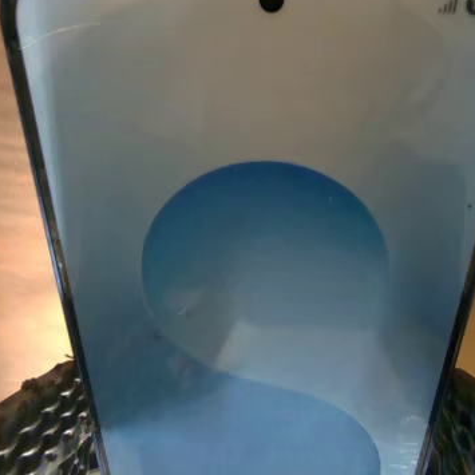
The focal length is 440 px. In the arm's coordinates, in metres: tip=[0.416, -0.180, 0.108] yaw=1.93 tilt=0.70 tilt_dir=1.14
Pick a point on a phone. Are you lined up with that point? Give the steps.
Phone: pixel (273, 131)
Going straight down, the gripper lands at: (267, 388)
Error right in the image ≈ 0.013 m
Error up in the image ≈ 0.052 m
Image right, in the arm's axes = (cos(yaw), sin(yaw)) = (cos(1.93), sin(1.93)) = (-0.352, 0.936)
Image up, in the arm's axes = (-sin(yaw), cos(yaw)) = (-0.936, -0.352)
Move = error right · image right + error up · image up = 0.013 · (-0.352, 0.936) + 0.052 · (-0.936, -0.352) = (-0.053, -0.006) m
Target = tip + move = (0.416, -0.180) + (-0.053, -0.006) = (0.363, -0.186) m
Length of the move = √((-0.053)² + (-0.006)²) = 0.053 m
Lined up (within 0.02 m)? 0.053 ≥ 0.02, so no
